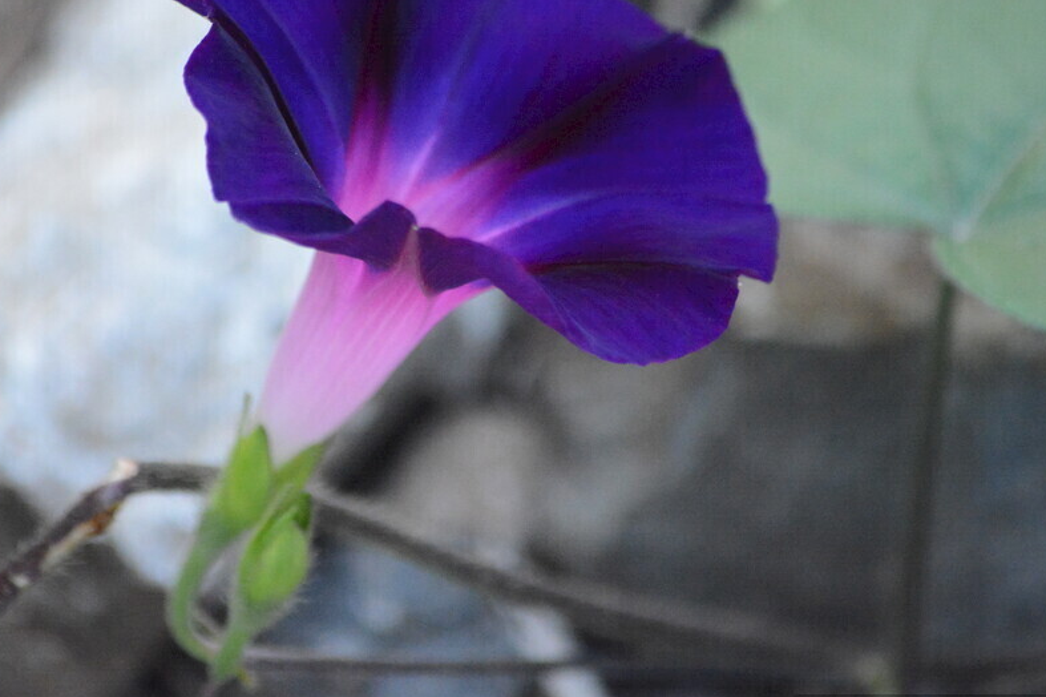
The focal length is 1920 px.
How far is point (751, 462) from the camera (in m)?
0.261
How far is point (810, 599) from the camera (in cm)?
26.9
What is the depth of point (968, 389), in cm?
25.6
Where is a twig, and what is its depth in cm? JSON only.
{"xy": [480, 669], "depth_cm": 19.1}
